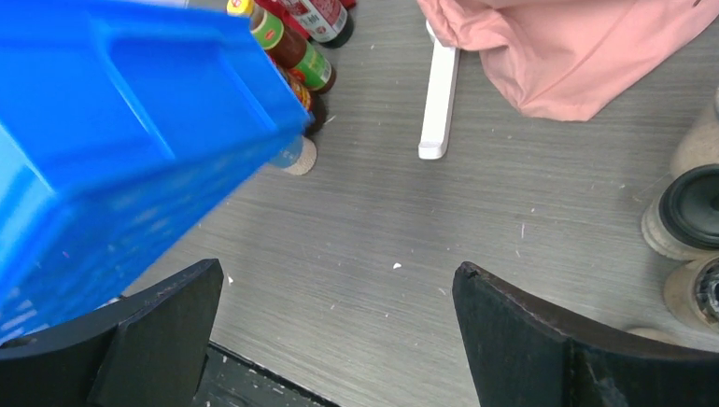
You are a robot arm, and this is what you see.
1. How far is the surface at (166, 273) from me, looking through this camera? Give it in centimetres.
69.6
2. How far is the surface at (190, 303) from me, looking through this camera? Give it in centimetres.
11.5
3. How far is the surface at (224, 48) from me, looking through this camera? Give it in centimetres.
20.5
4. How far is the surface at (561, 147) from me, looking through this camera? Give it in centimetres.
45.8
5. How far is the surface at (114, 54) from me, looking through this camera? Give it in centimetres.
14.9
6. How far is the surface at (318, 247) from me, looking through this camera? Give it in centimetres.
56.9
